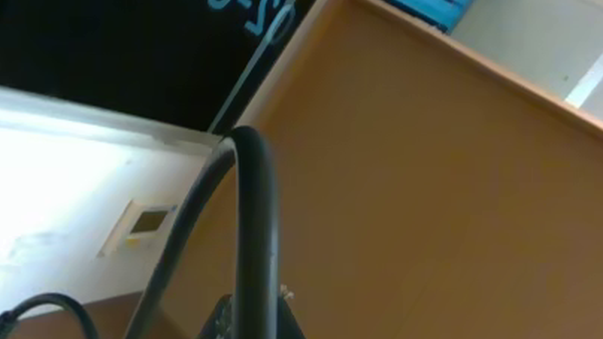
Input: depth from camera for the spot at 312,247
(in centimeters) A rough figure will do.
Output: 95 cm or so.
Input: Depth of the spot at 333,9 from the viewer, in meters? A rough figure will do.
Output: The spot at 333,9 sits about 0.95 m away.
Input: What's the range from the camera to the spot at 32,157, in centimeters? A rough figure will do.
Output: It's roughly 61 cm from the lens.
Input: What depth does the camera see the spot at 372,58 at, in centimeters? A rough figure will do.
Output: The depth is 91 cm.
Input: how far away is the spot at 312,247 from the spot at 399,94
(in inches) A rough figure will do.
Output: Straight line: 13 in.
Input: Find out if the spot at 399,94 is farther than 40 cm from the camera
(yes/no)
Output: Yes
